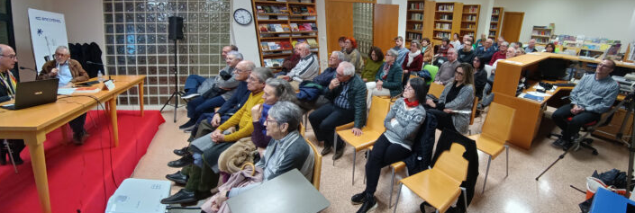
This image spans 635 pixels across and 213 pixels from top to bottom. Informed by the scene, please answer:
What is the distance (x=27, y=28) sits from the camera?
442 centimetres

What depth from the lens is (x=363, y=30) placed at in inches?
314

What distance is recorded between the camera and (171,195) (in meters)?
2.60

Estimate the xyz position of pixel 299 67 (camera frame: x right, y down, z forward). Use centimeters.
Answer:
(-26, -56, 448)

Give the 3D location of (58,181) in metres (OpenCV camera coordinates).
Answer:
(-2.12, 0.61, 2.50)

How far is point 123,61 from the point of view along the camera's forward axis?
519 centimetres

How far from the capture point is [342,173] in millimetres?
3158

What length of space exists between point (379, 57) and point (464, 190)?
300 centimetres

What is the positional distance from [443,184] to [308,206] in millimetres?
1195

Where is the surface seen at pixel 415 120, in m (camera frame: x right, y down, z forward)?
(0.79, 0.12, 2.52)

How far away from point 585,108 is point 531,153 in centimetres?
80

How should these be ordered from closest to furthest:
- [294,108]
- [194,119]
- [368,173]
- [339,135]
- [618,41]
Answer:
1. [294,108]
2. [368,173]
3. [339,135]
4. [194,119]
5. [618,41]

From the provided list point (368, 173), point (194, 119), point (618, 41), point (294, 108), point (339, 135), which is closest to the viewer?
point (294, 108)

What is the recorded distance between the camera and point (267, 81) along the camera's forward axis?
264 cm

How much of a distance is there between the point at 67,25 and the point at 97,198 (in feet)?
13.0

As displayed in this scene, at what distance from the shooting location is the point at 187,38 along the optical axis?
533 centimetres

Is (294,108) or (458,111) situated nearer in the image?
(294,108)

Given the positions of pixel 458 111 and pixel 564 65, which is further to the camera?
pixel 564 65

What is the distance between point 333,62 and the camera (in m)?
3.87

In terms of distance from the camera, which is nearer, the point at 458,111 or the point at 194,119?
the point at 458,111

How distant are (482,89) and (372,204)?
303 cm

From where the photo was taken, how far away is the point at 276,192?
5.16ft

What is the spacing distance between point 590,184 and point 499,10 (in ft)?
36.9
